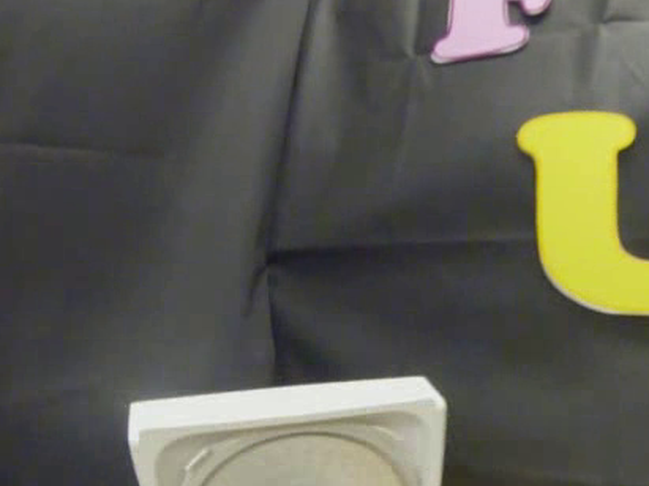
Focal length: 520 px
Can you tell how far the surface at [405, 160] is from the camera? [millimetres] 858 millimetres.
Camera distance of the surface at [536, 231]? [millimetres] The surface at [536, 231] sits about 694 millimetres away.
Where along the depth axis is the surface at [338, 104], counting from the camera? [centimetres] 98 centimetres from the camera.
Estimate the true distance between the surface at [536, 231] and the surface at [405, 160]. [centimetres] Just about 28 centimetres.
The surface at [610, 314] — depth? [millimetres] Somewhere near 611 millimetres.
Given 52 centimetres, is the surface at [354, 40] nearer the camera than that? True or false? False
